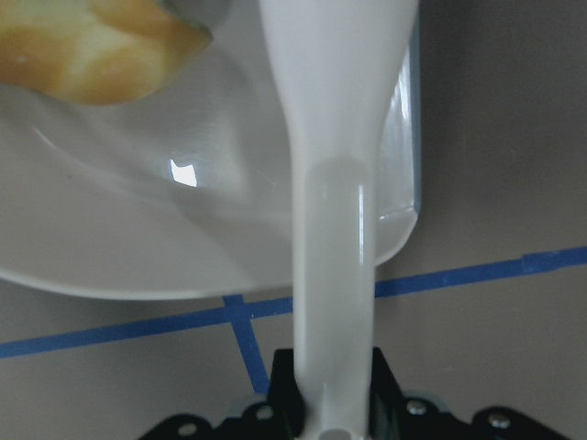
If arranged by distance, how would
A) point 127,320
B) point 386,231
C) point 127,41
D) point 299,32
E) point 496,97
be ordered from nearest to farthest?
1. point 299,32
2. point 127,41
3. point 496,97
4. point 386,231
5. point 127,320

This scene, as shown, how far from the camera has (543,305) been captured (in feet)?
0.681

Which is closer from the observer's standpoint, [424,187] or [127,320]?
[424,187]

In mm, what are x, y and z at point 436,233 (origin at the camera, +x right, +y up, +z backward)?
(63, -5, -190)

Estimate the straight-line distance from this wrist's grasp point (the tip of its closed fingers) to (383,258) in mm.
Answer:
58

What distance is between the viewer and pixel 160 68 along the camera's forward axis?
139mm

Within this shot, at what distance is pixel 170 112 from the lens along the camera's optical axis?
16.6 centimetres

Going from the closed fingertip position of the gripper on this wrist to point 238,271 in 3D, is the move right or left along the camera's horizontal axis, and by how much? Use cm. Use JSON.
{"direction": "left", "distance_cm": 3.8}

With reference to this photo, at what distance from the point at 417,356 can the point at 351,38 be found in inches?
6.81

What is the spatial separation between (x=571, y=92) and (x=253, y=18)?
0.404 ft

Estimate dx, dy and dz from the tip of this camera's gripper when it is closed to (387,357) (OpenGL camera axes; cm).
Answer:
(3.6, -1.4, -6.3)

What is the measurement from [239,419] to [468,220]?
5.07 inches

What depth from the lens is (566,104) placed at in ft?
0.538

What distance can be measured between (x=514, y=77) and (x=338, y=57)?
0.091 metres

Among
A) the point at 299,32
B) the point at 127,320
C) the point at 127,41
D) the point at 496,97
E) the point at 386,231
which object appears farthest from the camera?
the point at 127,320

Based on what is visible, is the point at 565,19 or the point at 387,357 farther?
the point at 387,357

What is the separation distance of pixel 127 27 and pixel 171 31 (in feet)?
0.042

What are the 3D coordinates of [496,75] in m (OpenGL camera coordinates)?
(0.076, 0.055, -0.159)

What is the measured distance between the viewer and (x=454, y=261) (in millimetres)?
197

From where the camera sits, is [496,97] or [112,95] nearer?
[112,95]

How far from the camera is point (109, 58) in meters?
0.132

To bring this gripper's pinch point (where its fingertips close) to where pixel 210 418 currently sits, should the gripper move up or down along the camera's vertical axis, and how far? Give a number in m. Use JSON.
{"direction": "down", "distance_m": 0.056}

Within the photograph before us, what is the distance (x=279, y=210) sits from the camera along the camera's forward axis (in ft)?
0.606

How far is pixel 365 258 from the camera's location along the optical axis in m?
0.119

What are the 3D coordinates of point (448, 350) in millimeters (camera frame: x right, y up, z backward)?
(79, -67, -221)

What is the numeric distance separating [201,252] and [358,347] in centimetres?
9.7

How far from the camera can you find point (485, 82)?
161 millimetres
